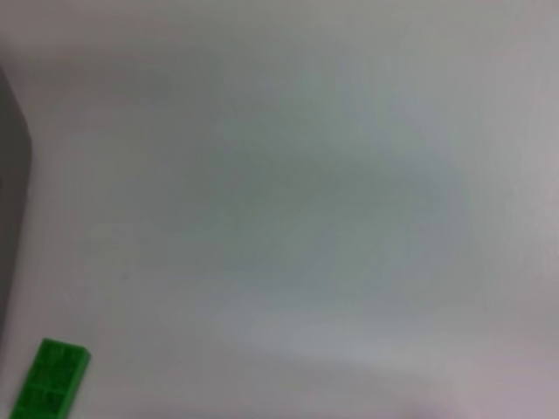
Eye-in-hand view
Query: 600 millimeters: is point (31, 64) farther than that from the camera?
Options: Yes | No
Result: No
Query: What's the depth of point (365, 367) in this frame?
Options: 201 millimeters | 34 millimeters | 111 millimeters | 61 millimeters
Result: 201 millimeters
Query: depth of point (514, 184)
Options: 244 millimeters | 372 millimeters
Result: 244 millimeters
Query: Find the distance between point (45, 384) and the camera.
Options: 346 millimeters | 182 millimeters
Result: 182 millimeters
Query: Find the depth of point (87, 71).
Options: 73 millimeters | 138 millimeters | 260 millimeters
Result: 260 millimeters
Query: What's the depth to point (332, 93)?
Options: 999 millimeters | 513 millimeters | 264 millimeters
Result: 264 millimeters
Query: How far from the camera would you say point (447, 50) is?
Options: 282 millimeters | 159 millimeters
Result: 282 millimeters
